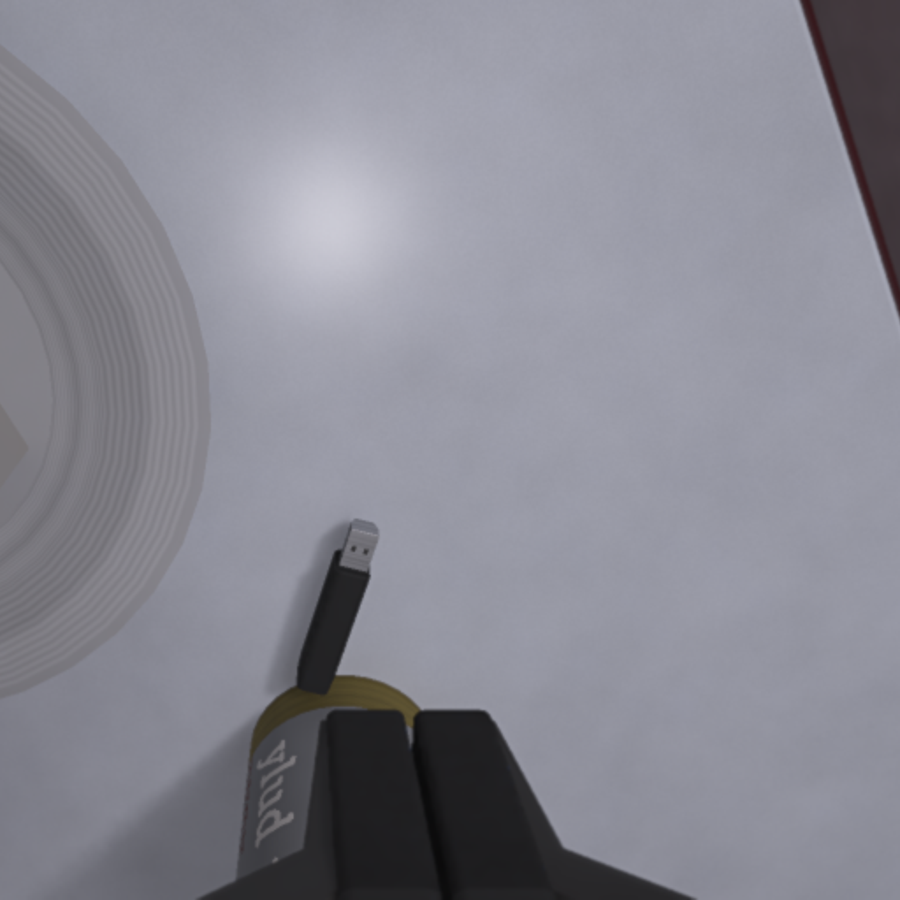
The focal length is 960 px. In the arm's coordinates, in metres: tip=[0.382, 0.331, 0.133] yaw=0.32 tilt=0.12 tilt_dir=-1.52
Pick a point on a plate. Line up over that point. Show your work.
Plate: pixel (16, 269)
Where the gripper would land: (358, 352)
Gap right in the picture ≈ -0.087 m
Gap up in the picture ≈ 0.021 m
Picture right, in the arm's axes = (cos(yaw), sin(yaw)) = (cos(0.32), sin(0.32)) = (0.949, 0.315)
Picture up, in the arm's axes = (-sin(yaw), cos(yaw)) = (-0.315, 0.949)
Move = gap right × picture right + gap up × picture up = -0.087 × (0.949, 0.315) + 0.021 × (-0.315, 0.949) = (-0.089, -0.007) m
Target = tip + move = (0.382, 0.331) + (-0.089, -0.007) = (0.293, 0.324) m
Length of the move = √((-0.089)² + (-0.007)²) = 0.089 m
Lined up before the move (within 0.02 m)? 0.089 ≥ 0.02, so no
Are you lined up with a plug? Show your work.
Plug: pixel (336, 609)
Where the gripper would land: (358, 352)
Gap right in the picture ≈ -0.003 m
Gap up in the picture ≈ -0.071 m
Picture right, in the arm's axes = (cos(yaw), sin(yaw)) = (cos(0.32), sin(0.32)) = (0.949, 0.315)
Picture up, in the arm's axes = (-sin(yaw), cos(yaw)) = (-0.315, 0.949)
Move = gap right × picture right + gap up × picture up = -0.003 × (0.949, 0.315) + (-0.071) × (-0.315, 0.949) = (0.020, -0.068) m
Target = tip + move = (0.382, 0.331) + (0.020, -0.068) = (0.402, 0.263) m
Length of the move = √(0.020² + (-0.068)²) = 0.071 m
Lined up (within 0.02 m)? 0.071 ≥ 0.02, so no
